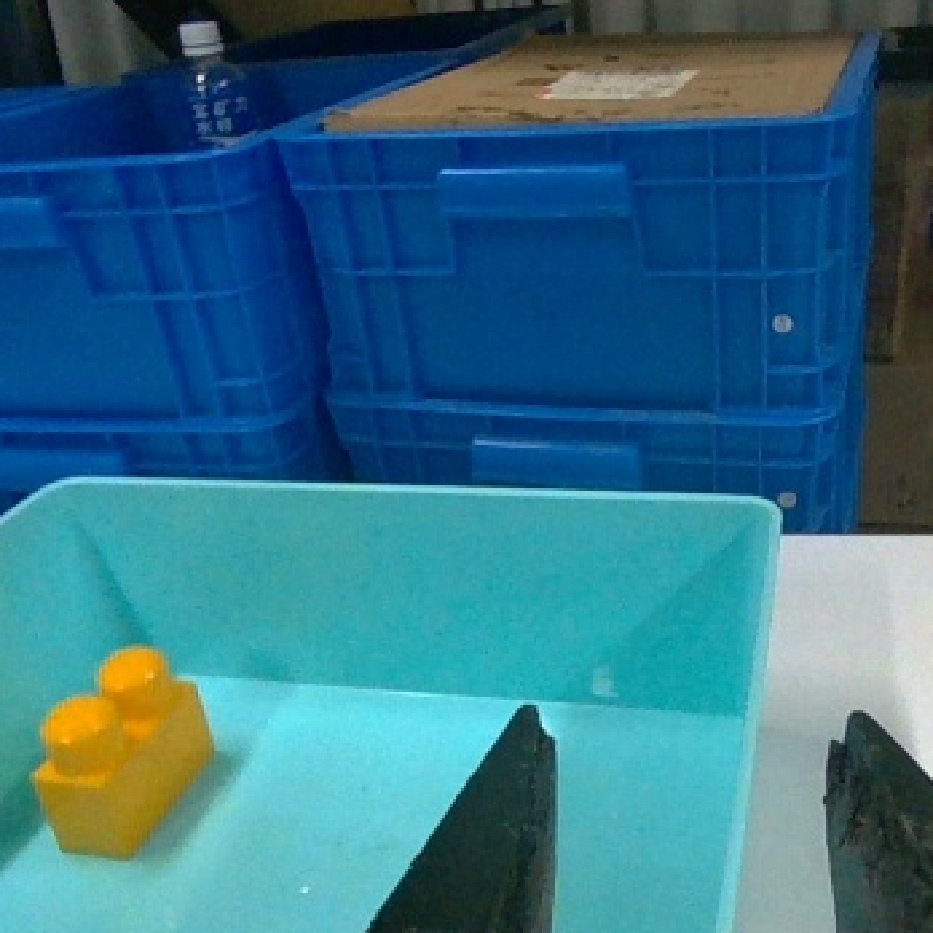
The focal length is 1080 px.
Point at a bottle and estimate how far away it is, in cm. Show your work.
Pixel: (218, 92)
Endpoints: (183, 88), (246, 78)
Apparent size = √((246 − 183)² + (88 − 78)²) = 64 px
True size ≈ 5.1 cm
Depth = focal length × true size ÷ apparent size = 1080 × 5.1 ÷ 64 = 86.1 cm
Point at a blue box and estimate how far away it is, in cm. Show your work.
Pixel: (666, 266)
Endpoints: (583, 125), (626, 406)
Apparent size = √((626 − 583)² + (406 − 125)²) = 284 px
True size ≈ 15.4 cm
Depth = focal length × true size ÷ apparent size = 1080 × 15.4 ÷ 284 = 58.6 cm
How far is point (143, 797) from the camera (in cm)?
39.8
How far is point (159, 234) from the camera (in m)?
0.587
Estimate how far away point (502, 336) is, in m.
0.608
